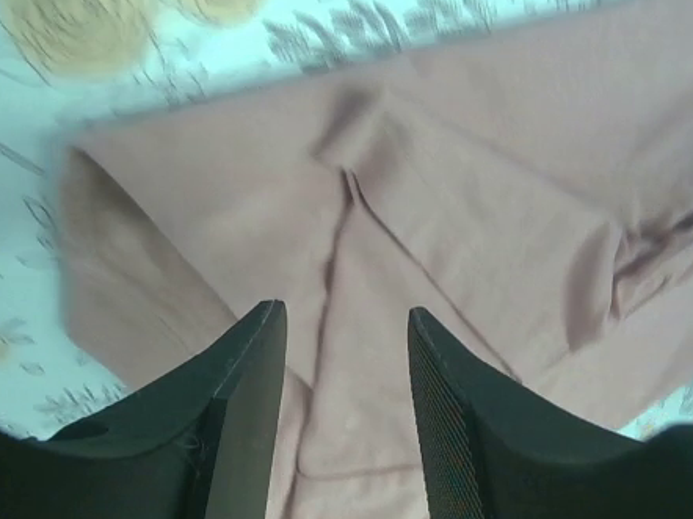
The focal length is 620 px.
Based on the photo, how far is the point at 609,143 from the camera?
10.73 inches

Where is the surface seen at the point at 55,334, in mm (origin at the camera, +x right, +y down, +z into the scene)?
(-91, 24, 192)

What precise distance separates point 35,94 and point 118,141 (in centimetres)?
2.5

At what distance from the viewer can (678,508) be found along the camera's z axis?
0.112 feet

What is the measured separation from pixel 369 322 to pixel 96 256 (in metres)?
0.10

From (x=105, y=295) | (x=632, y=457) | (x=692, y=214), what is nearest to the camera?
(x=632, y=457)

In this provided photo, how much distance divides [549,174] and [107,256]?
0.18 meters

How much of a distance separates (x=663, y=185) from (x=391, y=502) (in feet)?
0.65

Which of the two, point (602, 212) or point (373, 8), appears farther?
point (602, 212)

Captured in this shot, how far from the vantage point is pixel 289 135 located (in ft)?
0.66

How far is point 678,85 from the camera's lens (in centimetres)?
28.0

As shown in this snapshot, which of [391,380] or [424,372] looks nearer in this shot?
[424,372]

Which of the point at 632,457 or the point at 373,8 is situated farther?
the point at 373,8

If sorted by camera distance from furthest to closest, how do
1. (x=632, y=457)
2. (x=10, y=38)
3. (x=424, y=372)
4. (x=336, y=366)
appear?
1. (x=336, y=366)
2. (x=10, y=38)
3. (x=424, y=372)
4. (x=632, y=457)

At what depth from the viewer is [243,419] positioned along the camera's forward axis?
9.9 cm

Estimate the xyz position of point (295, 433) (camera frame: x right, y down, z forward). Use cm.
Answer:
(-2.0, 6.9, 24.6)

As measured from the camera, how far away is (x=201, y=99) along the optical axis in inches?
7.35

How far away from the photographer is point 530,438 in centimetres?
7.2

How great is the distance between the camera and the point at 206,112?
0.19m

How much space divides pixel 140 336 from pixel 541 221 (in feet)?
0.57

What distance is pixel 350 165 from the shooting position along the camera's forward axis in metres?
0.21

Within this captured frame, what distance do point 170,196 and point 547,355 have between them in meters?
0.20

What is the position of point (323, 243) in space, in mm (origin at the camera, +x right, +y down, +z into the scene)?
(-8, -6, 223)
